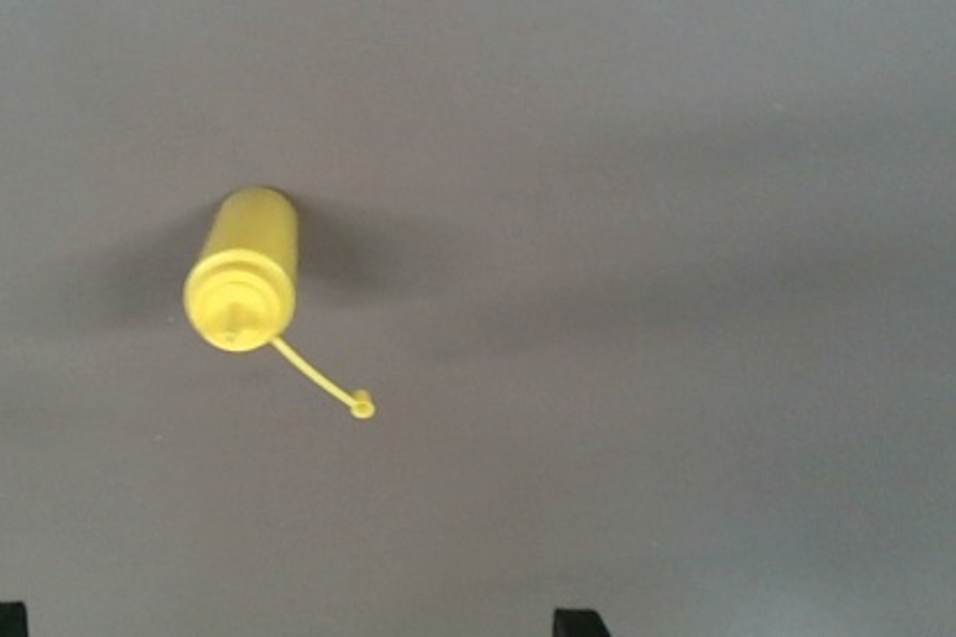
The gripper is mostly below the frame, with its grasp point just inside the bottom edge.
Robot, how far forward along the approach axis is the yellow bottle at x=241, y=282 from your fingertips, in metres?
Estimated 0.223m.

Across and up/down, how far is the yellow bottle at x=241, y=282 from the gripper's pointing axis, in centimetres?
You'd move 3.6cm to the left and 4.3cm up.

